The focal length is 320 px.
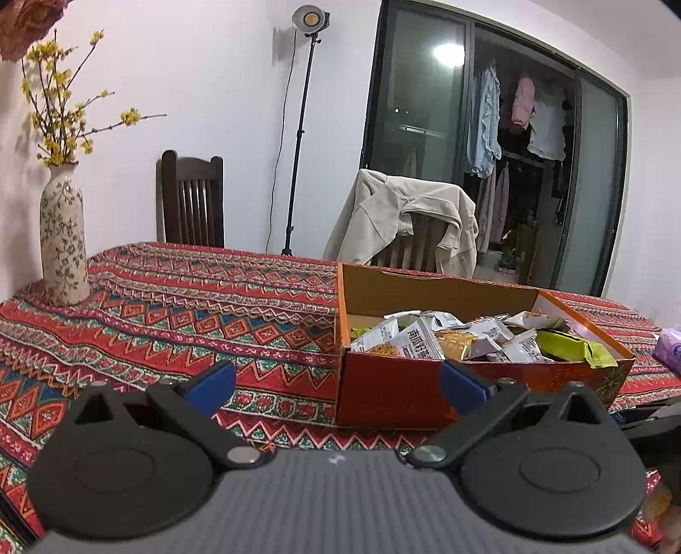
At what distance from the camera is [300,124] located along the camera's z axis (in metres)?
1.620

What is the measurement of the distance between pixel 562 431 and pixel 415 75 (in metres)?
2.242

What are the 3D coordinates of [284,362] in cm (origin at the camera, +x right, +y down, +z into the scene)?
(-5.3, 7.7, 30.3)

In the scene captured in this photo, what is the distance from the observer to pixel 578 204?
6.293 feet

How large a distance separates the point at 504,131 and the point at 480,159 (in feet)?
1.997

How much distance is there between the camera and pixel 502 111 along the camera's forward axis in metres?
2.292

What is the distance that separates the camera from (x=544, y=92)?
2145 millimetres

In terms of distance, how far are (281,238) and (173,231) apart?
1.065m

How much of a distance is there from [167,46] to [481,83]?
2510mm

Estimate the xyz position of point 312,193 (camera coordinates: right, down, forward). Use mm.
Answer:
(-146, -523, 1786)

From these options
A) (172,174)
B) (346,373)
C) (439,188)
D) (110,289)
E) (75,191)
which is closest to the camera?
(346,373)

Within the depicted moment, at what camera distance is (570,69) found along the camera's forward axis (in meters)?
1.612

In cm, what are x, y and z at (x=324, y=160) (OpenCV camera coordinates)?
(-8.0, -71.4, 174.9)

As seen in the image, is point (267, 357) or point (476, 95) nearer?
point (267, 357)

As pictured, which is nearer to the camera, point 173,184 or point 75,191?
point 75,191

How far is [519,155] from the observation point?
2738mm

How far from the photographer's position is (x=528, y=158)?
2.811 meters

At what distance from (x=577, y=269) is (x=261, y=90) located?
2650mm

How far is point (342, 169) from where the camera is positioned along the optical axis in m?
1.797

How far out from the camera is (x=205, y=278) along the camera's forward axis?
487 millimetres

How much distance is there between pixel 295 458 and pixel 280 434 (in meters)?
0.173

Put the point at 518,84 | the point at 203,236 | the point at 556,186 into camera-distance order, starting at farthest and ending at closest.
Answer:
the point at 556,186 > the point at 518,84 > the point at 203,236

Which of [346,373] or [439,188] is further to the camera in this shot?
[439,188]
